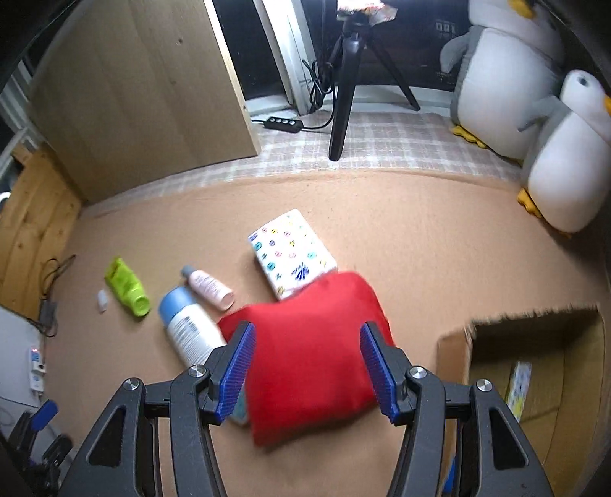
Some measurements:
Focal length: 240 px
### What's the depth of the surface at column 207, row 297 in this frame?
212 mm

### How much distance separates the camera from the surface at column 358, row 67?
191 mm

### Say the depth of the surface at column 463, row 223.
200 mm

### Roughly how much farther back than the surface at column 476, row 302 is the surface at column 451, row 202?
44 mm

